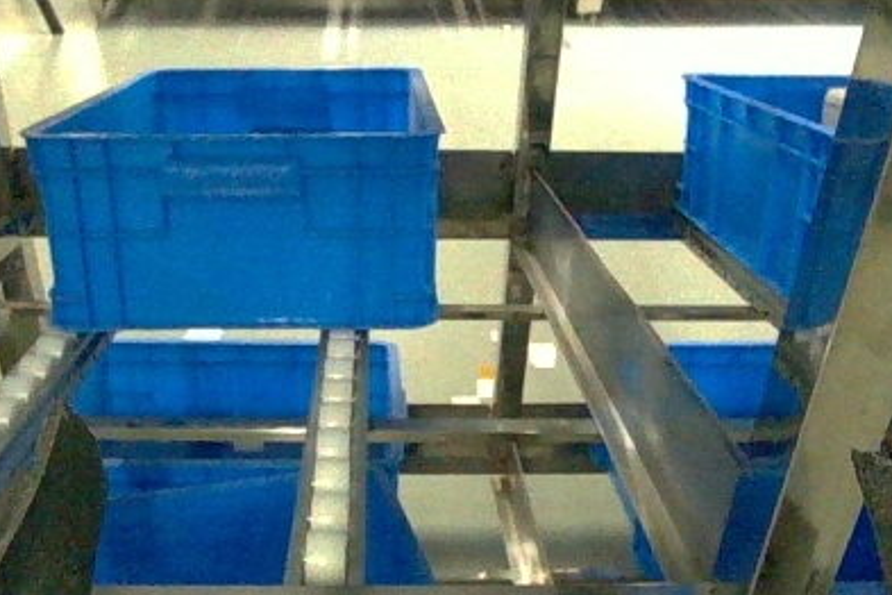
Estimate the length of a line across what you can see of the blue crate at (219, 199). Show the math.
Actual size ≈ 30.0 cm
Opposite edges: (47, 202), (437, 196)
Apparent size = √((437 - 47)² + (202 - 196)²) = 390 px
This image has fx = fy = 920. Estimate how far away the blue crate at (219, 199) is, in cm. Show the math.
Depth = focal length · actual size / apparent size = 920 · 30.0 / 390 = 70.8 cm
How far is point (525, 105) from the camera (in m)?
1.056
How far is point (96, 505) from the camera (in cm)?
9.9
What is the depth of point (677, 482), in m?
0.549
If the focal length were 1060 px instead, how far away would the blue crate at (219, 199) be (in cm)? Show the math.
Depth = focal length · actual size / apparent size = 1060 · 30.0 / 390 = 81.5 cm
